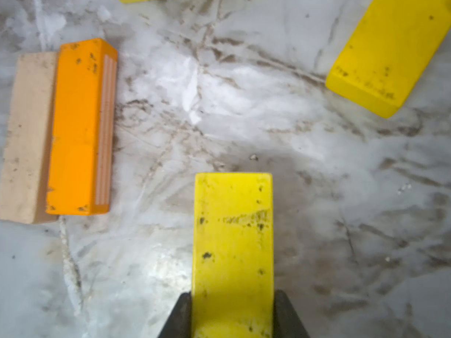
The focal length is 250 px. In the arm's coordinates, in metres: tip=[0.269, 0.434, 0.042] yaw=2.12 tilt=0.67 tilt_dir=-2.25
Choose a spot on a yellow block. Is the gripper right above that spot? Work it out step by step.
Yellow block: at (232, 220)
Where the gripper would land: (235, 306)
Error right in the image ≈ 0.002 m
Error up in the image ≈ 0.029 m
Image right, in the arm's axes = (cos(yaw), sin(yaw)) = (cos(2.12), sin(2.12)) = (-0.522, 0.853)
Image up, in the arm's axes = (-sin(yaw), cos(yaw)) = (-0.853, -0.522)
Move = error right * image right + error up * image up = 0.002 * (-0.522, 0.853) + 0.029 * (-0.853, -0.522) = (-0.026, -0.013) m
Target = tip + move = (0.269, 0.434) + (-0.026, -0.013) = (0.243, 0.421) m
Length of the move = sqrt((-0.026)^2 + (-0.013)^2) = 0.029 m
Lined up (within 0.02 m)? 0.029 >= 0.02, so no
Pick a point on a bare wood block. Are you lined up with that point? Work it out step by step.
Bare wood block: at (28, 137)
Where the gripper would land: (235, 306)
Error right in the image ≈ -0.119 m
Error up in the image ≈ 0.069 m
Image right, in the arm's axes = (cos(yaw), sin(yaw)) = (cos(2.12), sin(2.12)) = (-0.522, 0.853)
Image up, in the arm's axes = (-sin(yaw), cos(yaw)) = (-0.853, -0.522)
Move = error right * image right + error up * image up = -0.119 * (-0.522, 0.853) + 0.069 * (-0.853, -0.522) = (0.003, -0.138) m
Target = tip + move = (0.269, 0.434) + (0.003, -0.138) = (0.272, 0.296) m
Length of the move = sqrt(0.003^2 + (-0.138)^2) = 0.138 m
Lined up (within 0.02 m)? 0.138 >= 0.02, so no
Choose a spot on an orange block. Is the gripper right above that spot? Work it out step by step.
Orange block: at (76, 128)
Where the gripper would land: (235, 306)
Error right in the image ≈ -0.086 m
Error up in the image ≈ 0.072 m
Image right, in the arm's axes = (cos(yaw), sin(yaw)) = (cos(2.12), sin(2.12)) = (-0.522, 0.853)
Image up, in the arm's axes = (-sin(yaw), cos(yaw)) = (-0.853, -0.522)
Move = error right * image right + error up * image up = -0.086 * (-0.522, 0.853) + 0.072 * (-0.853, -0.522) = (-0.017, -0.111) m
Target = tip + move = (0.269, 0.434) + (-0.017, -0.111) = (0.252, 0.323) m
Length of the move = sqrt((-0.017)^2 + (-0.111)^2) = 0.112 m
Lined up (within 0.02 m)? 0.112 >= 0.02, so no
